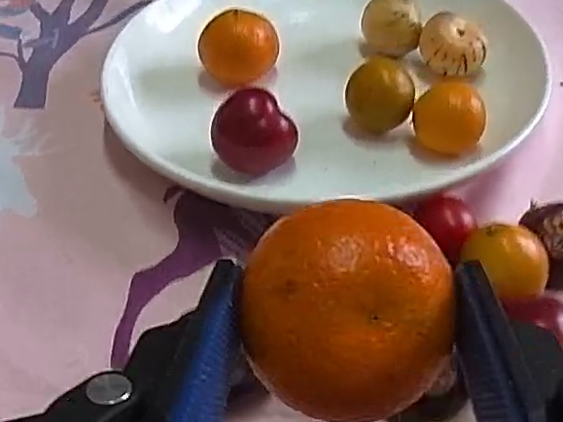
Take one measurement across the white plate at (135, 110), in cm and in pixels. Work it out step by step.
Physical span ≈ 24.8 cm
Opposite edges: (101, 100), (549, 59)
Span in the image = √((549 − 101)² + (100 − 59)²) = 450 px
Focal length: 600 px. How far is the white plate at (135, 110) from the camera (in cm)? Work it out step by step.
Depth = focal length × physical span / span in the image = 600 × 24.8 / 450 = 33.1 cm
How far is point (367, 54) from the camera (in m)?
0.38
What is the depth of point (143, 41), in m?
0.36
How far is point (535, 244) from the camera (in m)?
0.23
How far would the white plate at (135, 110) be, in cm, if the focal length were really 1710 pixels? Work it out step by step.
Depth = focal length × physical span / span in the image = 1710 × 24.8 / 450 = 94.2 cm
